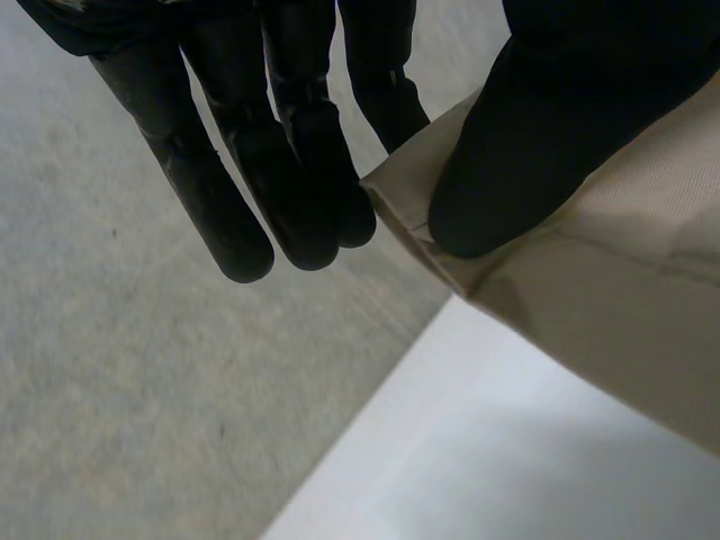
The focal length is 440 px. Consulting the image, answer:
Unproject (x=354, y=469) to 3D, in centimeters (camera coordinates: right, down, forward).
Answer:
(-0.6, 18.1, 40.5)

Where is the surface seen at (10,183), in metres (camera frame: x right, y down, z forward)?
(-0.337, -0.086, 0.421)

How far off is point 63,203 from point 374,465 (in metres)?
0.390

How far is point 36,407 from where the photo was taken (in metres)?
0.400

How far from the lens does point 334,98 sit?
21.20 inches

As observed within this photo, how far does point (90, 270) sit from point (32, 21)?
265 mm

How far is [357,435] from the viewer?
444mm

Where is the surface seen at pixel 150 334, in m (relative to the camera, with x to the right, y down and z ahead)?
(-0.209, 0.061, 0.437)

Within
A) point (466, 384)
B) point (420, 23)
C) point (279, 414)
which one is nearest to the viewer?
point (466, 384)

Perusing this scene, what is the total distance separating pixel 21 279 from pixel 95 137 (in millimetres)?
157

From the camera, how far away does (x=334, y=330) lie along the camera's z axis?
49.3 centimetres

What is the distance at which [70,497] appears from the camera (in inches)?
15.65

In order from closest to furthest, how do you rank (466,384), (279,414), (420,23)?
(466,384), (279,414), (420,23)

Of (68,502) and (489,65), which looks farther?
(489,65)

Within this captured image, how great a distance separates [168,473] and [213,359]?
4.49 inches

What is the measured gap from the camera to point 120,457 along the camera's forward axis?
41.4 cm

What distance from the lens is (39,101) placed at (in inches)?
17.30

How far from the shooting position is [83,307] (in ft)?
1.387

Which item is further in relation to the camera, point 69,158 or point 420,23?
point 420,23

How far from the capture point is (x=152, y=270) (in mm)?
446

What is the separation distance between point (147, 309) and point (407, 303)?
11.07 inches

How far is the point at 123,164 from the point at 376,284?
29.8 centimetres
